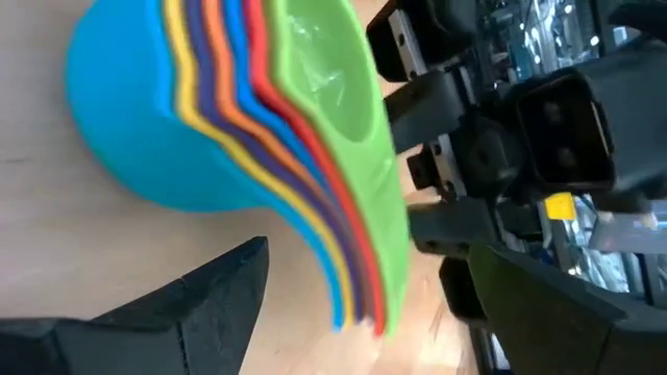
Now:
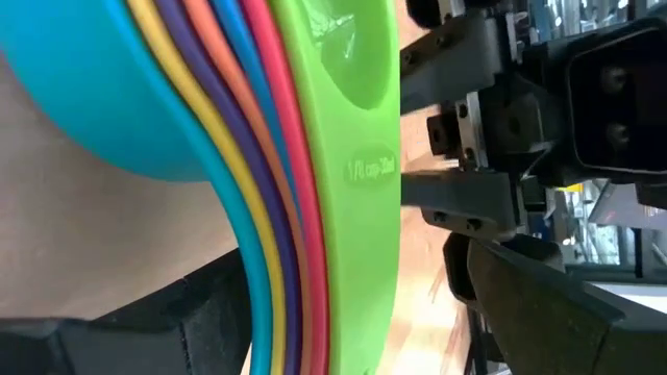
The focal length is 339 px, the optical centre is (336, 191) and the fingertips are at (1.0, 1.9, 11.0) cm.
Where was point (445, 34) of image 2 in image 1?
[412, 89]
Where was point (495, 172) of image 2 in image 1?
[473, 199]
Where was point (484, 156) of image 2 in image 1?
[462, 186]
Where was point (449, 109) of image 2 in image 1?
[426, 149]
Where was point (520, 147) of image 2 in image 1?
[490, 174]
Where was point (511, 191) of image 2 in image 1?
[489, 212]
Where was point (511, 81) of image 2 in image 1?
[475, 121]
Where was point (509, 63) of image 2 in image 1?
[469, 107]
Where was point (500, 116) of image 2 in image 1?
[470, 150]
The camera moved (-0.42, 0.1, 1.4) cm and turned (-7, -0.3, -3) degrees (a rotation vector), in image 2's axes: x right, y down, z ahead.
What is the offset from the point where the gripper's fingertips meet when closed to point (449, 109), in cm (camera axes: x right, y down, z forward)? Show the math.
In image 1: (426, 149)
Lens distortion: small, but there's too little parallax to triangulate reliably
Depth by eye ≈ 16.8 cm
Right of the camera = (x - centre x) * depth / focal length = (449 - 336) * 16.8 / 339 = 5.6 cm
Down from the camera = (y - centre y) * depth / focal length = (109 - 191) * 16.8 / 339 = -4.1 cm
Offset = (right, down, depth) - fingertips = (5.6, -4.1, 16.8) - (1.0, 1.9, 11.0) = (4.6, -6.0, 5.8) cm
Is that point where the fingertips would close? no
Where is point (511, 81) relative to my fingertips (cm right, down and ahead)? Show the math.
In image 1: (475, 121)
Lens distortion: small
With the camera's turn undone = (475, 121) rotated by (7, 0.3, 3) degrees = (486, 84)
Disparity in x = 486 - 511 = -25 px
Pixels from centre = 486 - 336 = 150 px
Depth = (focal length * move right - pixels from centre * move ahead) / disparity = (339 * (-0.42) - 150 * 1.4) / (-25) = (-142.38 - 210) / (-25) = -352.38 / (-25) = 14.1 cm
Right of the camera = (x - centre x) * depth / focal length = (511 - 336) * 14.1 / 339 = 7.3 cm
Down from the camera = (y - centre y) * depth / focal length = (81 - 191) * 14.1 / 339 = -4.6 cm
Offset = (right, down, depth) - fingertips = (7.3, -4.6, 14.1) - (1.0, 1.9, 11.0) = (6.3, -6.5, 3.1) cm
Is that point where the fingertips would close? no
